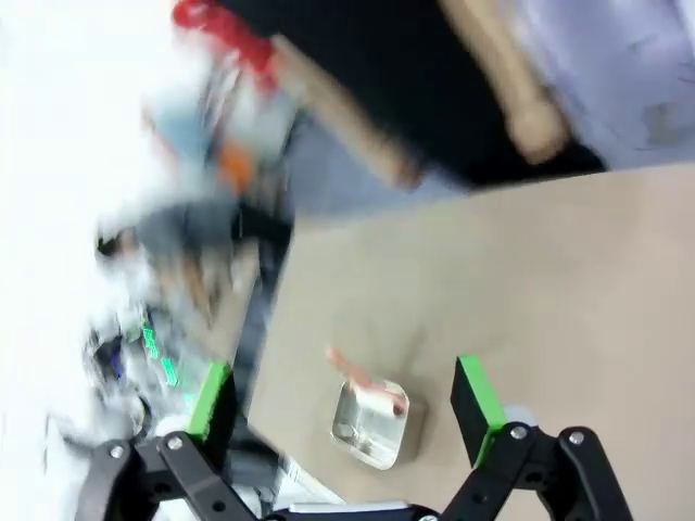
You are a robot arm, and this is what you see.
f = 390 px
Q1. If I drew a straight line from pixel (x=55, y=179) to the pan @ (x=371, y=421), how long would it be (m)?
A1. 4.162 metres

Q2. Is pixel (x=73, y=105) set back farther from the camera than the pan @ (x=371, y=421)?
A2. yes

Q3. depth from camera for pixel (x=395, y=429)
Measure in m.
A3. 0.636 metres

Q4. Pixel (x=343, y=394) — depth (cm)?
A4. 71.2 centimetres

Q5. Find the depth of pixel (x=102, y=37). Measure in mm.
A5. 3255 millimetres

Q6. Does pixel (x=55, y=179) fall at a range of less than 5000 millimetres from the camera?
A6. yes

